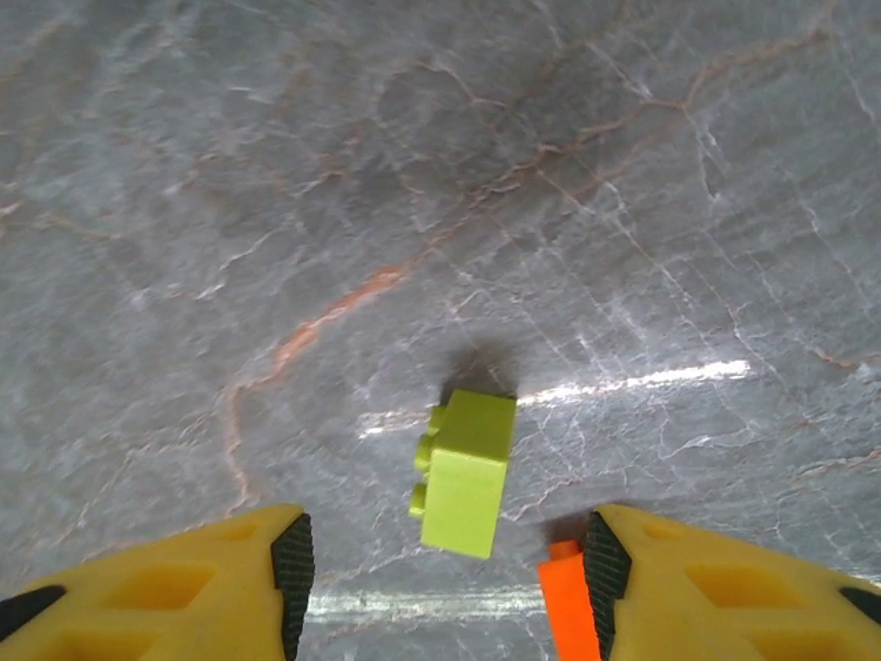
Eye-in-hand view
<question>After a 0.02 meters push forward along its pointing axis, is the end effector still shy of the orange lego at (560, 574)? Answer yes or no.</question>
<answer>yes</answer>
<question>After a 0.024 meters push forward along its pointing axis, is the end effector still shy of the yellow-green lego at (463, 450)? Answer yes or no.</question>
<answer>yes</answer>
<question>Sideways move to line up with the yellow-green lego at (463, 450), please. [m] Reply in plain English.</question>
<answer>Around 0.004 meters right.</answer>
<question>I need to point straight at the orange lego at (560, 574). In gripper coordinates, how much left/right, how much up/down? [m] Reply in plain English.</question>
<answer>Move the gripper 0.034 meters right and 0.063 meters down.</answer>
